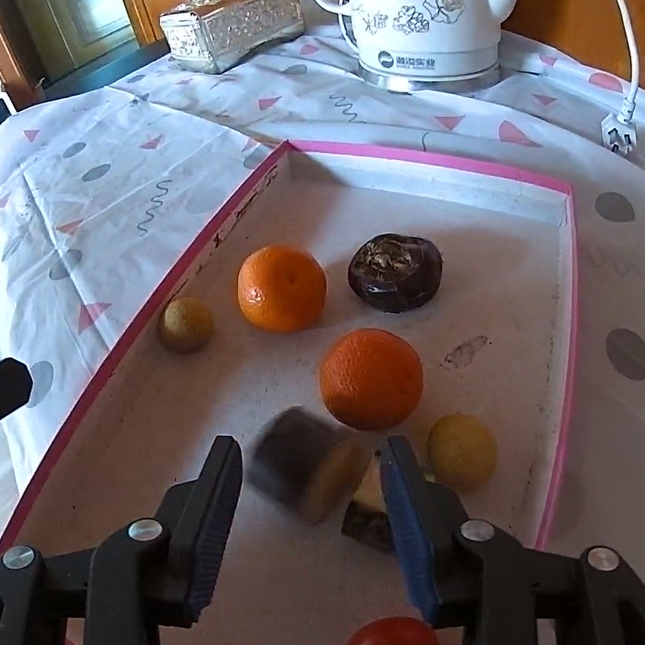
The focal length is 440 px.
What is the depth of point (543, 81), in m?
0.347
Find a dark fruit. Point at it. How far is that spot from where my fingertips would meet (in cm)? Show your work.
Where the fingertips would meet: pixel (313, 451), depth ~ 12.9 cm
Dark fruit: pixel (396, 271), depth ~ 19.2 cm
Forward = object depth - fingertip depth = 19.2 - 12.9 = 6.3 cm
Right of the fingertips ~ 3.8 cm
Down from the fingertips ~ -6.3 cm
Distance = sqrt(forward**2 + right**2 + down**2) = sqrt(6.3**2 + 3.8**2 + (-6.3)**2) = 9.7 cm
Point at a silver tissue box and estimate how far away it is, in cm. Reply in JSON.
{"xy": [235, 23], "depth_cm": 45.1}
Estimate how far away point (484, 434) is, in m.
0.144
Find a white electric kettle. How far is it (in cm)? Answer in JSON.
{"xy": [423, 1], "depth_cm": 28.2}
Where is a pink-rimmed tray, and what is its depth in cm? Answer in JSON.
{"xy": [571, 291], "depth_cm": 16.6}
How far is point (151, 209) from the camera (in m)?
0.306
